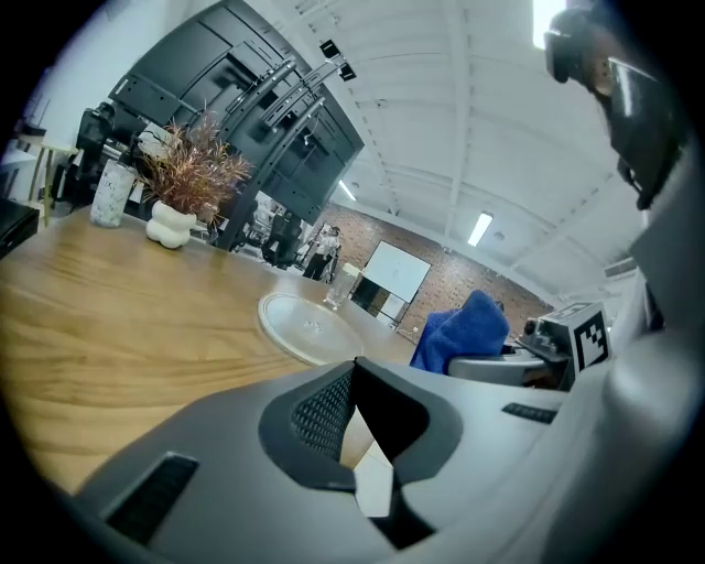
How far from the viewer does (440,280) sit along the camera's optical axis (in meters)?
3.489

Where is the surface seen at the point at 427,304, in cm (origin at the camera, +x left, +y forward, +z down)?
(-160.5, 344.8, 53.6)

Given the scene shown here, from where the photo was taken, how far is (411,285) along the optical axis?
3272 mm

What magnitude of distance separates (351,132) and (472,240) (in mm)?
2745

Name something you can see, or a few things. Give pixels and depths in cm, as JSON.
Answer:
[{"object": "plate", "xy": [313, 327], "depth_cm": 34.7}]

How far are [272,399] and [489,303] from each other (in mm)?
190

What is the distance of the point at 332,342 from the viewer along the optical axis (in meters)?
0.332

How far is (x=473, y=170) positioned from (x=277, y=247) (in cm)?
303.2

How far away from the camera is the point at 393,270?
3.408m

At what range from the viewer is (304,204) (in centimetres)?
83.1

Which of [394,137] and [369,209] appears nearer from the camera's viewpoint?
[394,137]

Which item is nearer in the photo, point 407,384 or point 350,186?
point 407,384

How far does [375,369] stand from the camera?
0.089 meters

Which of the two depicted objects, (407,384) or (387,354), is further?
(387,354)

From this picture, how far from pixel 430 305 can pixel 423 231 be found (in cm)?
174.9

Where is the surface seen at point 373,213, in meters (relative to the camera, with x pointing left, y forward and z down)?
(-0.483, 3.970, -1.679)

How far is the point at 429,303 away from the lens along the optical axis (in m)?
3.448

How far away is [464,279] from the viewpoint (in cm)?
338.5
